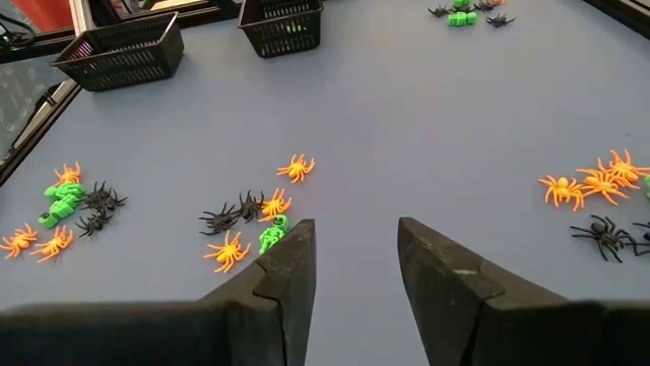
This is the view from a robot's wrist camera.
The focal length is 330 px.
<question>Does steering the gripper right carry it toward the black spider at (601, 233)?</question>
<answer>Yes.</answer>
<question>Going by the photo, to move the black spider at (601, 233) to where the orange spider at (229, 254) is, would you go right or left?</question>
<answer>Left.</answer>
